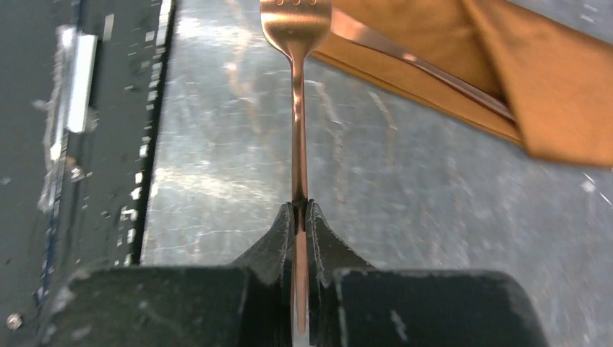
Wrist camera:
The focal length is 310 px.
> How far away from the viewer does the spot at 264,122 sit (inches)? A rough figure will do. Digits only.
9
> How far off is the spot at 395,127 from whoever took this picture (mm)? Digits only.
233
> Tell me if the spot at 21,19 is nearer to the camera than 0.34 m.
yes
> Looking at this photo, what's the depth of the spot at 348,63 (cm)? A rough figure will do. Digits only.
21
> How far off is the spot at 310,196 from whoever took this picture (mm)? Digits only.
239
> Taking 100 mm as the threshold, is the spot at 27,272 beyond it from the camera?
yes
